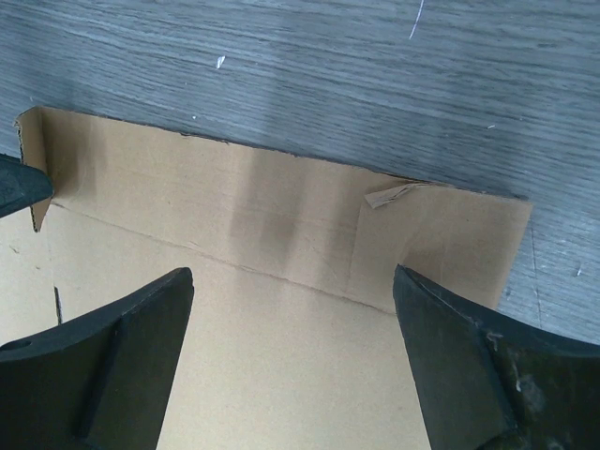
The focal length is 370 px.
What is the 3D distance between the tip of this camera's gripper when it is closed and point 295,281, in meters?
0.027

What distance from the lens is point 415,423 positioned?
0.170 metres

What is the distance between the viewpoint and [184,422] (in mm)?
237

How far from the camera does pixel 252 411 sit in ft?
0.688

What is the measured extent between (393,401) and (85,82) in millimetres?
223

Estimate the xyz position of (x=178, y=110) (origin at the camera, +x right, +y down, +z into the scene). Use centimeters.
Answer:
(-5.5, -5.7, 17.4)

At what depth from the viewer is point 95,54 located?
0.605 feet

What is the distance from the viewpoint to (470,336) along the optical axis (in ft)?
0.275

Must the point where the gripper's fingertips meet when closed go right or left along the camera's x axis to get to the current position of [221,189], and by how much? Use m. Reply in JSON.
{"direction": "left", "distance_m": 0.033}

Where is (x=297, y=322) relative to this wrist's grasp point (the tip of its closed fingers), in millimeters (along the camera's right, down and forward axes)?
(3, 28, 31)

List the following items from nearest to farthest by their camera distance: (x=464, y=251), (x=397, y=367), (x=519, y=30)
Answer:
(x=519, y=30) < (x=464, y=251) < (x=397, y=367)

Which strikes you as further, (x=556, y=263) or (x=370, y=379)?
(x=370, y=379)

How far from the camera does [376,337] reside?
0.166 meters

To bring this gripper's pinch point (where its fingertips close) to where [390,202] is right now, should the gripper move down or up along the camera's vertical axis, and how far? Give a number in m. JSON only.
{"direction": "up", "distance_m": 0.028}

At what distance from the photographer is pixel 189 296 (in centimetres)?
14.7

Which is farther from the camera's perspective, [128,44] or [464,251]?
[128,44]

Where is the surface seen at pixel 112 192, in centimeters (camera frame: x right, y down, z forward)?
(-10.3, -2.1, 20.6)

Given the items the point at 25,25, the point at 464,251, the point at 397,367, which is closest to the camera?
the point at 464,251

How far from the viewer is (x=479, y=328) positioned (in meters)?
0.084

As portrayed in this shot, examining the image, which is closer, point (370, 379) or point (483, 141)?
point (483, 141)

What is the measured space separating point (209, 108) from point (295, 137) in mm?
44

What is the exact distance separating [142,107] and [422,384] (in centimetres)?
17.3

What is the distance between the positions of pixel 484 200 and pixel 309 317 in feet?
0.303

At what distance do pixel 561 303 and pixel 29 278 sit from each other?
1.038 ft

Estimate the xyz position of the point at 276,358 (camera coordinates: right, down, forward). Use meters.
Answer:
(-0.010, 0.068, 0.192)

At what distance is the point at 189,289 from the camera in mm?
147

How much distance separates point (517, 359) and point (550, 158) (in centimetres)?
8.7
